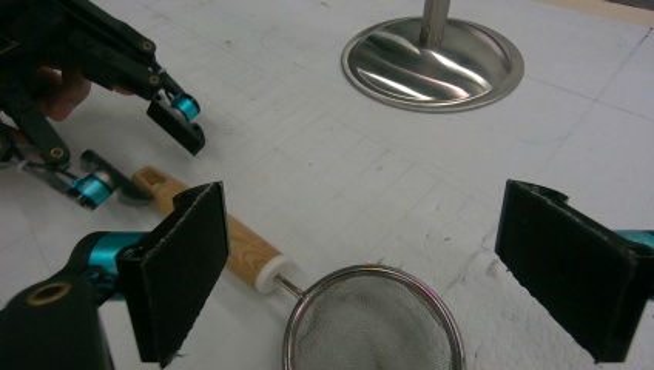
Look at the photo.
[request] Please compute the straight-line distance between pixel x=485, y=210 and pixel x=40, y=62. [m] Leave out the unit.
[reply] 0.250
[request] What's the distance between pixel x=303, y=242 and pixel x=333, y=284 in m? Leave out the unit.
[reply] 0.029
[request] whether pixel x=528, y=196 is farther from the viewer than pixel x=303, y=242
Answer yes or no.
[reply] no
